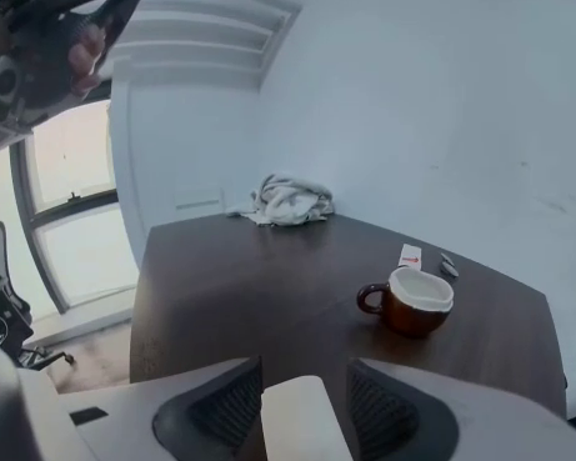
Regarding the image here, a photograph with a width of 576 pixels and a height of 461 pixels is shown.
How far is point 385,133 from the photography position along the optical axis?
71.1 centimetres

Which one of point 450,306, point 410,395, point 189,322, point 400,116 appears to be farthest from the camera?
point 400,116

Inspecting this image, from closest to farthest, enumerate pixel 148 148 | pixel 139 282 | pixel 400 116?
pixel 139 282, pixel 400 116, pixel 148 148

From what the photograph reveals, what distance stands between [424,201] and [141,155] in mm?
1769

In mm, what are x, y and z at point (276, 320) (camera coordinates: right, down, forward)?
(-18, 135, 265)

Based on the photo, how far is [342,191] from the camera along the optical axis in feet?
3.123

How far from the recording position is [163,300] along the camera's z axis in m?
0.306

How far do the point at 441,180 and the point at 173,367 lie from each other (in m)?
0.848

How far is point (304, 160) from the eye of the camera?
3.886ft

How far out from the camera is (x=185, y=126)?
138.8cm

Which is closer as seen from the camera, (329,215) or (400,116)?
(400,116)

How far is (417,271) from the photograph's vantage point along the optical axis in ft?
0.856

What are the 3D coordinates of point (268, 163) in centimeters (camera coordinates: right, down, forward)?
(-16.9, -56.7, 158.4)

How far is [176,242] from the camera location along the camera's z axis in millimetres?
606

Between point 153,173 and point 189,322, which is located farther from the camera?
point 153,173

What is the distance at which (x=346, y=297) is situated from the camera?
31.3cm

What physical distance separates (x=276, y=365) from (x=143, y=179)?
1.615m

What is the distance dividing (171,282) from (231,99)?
1758 mm

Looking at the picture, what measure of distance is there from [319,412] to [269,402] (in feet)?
0.170

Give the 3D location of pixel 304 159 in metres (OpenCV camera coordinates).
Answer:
(0.098, -0.451, 1.183)

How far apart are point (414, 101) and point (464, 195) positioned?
0.397 m

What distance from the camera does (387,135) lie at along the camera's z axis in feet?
2.310

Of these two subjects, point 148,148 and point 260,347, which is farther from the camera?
point 148,148
